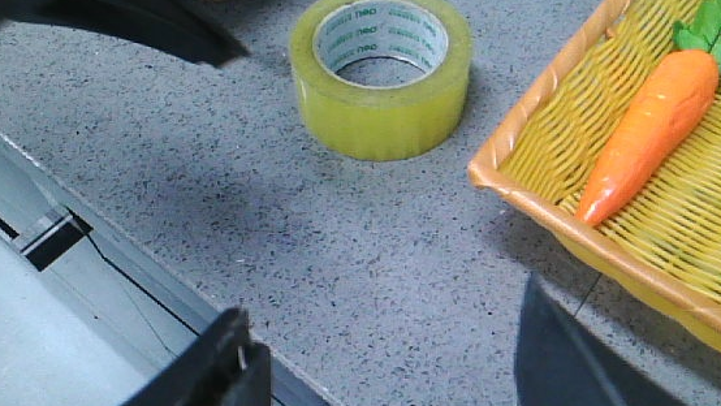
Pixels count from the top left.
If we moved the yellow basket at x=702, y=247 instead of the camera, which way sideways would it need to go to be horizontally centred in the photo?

left

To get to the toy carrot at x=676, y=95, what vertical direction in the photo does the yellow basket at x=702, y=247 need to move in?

up

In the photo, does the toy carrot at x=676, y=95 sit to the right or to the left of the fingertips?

right

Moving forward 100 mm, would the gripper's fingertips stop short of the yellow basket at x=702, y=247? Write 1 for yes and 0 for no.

1

